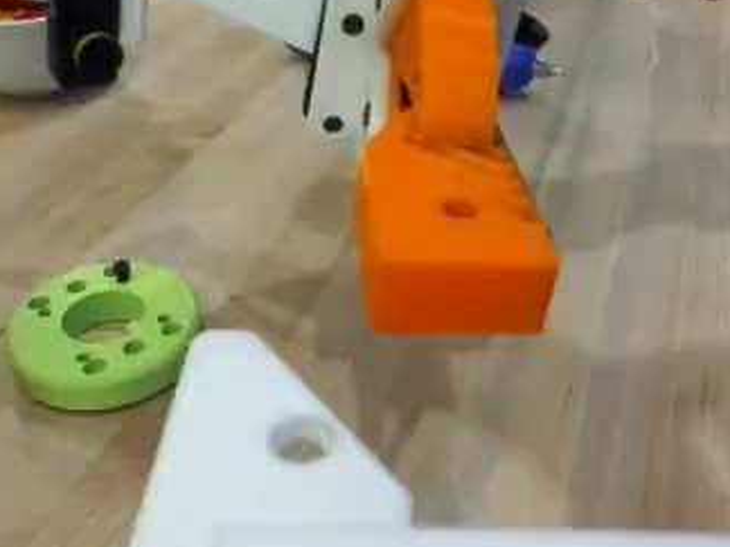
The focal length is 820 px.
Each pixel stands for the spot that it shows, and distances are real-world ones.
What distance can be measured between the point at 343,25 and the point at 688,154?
0.370 metres

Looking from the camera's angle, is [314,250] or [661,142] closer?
[314,250]

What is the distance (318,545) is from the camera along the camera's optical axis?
104 millimetres

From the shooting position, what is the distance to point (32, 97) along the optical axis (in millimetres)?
621

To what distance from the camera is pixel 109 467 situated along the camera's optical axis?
353 mm

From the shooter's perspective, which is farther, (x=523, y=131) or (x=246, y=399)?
(x=523, y=131)

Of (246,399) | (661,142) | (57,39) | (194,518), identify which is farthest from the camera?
(661,142)

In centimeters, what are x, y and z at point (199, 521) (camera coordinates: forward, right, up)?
(12.1, -2.4, -3.5)

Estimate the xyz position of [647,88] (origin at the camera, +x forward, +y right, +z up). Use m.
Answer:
(0.654, 0.231, 0.151)

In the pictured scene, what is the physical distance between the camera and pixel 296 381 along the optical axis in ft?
0.484

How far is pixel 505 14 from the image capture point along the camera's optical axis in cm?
28.1

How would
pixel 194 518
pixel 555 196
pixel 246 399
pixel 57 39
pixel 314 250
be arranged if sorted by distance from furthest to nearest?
pixel 555 196 > pixel 314 250 > pixel 57 39 > pixel 246 399 > pixel 194 518

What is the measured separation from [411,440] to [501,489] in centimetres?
4.5

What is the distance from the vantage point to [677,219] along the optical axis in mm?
505

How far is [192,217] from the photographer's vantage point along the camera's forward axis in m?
0.498

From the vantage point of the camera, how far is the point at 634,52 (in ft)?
2.339

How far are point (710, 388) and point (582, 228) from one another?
13.6 cm

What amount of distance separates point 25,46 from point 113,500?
1.169ft

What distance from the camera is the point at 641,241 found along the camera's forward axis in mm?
485

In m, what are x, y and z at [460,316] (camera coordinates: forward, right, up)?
(0.170, 0.020, -0.009)

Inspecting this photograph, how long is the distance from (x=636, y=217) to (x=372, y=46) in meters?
0.279

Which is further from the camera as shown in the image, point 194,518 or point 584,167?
point 584,167

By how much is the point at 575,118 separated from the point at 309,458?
522 millimetres
